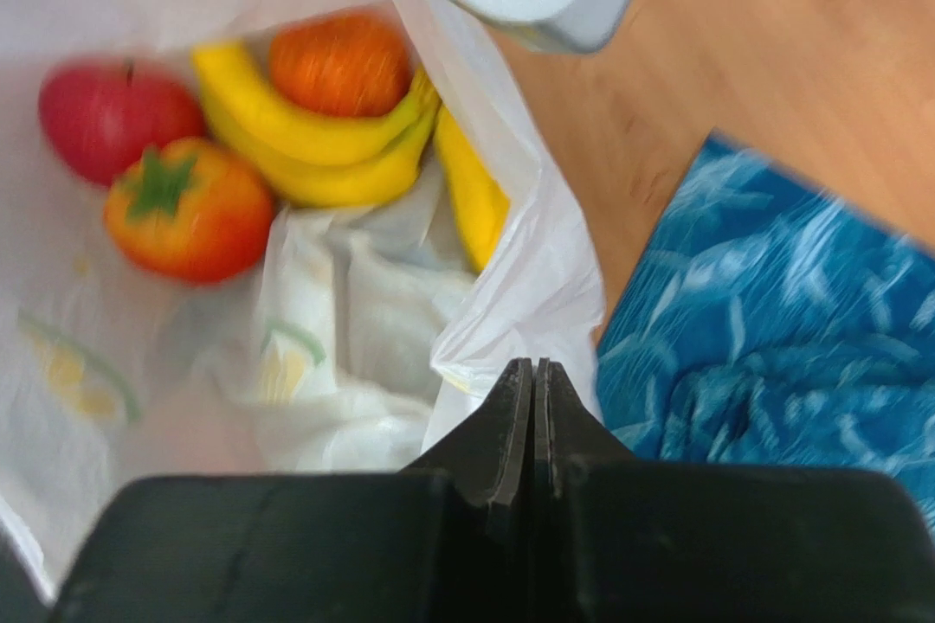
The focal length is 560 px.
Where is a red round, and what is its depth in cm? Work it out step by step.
Pixel: (109, 114)
Edges: (91, 59), (141, 157)
Span in pixels = √((141 - 91)² + (157 - 59)²) = 110 px
Real span ≈ 6.1 cm
Distance = focal length · real span / span in pixels = 560 · 6.1 / 110 = 31.1 cm
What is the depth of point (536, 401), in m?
0.113
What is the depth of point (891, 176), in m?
0.377
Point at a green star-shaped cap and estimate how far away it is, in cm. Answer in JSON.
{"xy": [162, 187], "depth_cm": 28.6}
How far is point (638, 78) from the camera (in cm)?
37.5
